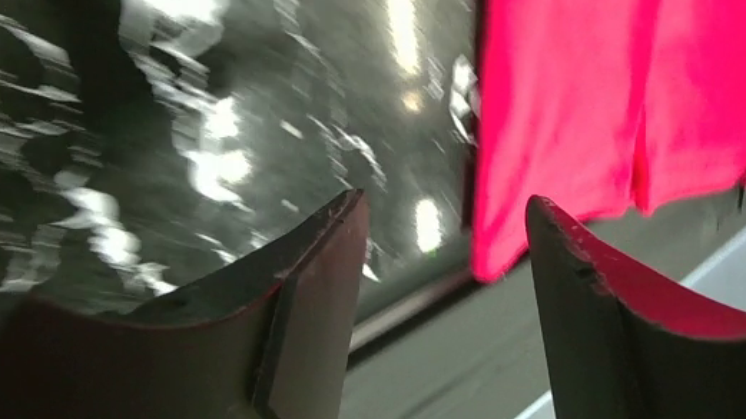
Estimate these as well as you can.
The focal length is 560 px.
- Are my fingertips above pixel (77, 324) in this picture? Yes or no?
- Yes.
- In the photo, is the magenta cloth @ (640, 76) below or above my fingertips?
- Above.
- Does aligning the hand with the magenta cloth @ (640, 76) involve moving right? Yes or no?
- Yes.
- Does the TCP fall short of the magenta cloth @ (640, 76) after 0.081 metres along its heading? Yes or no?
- Yes.
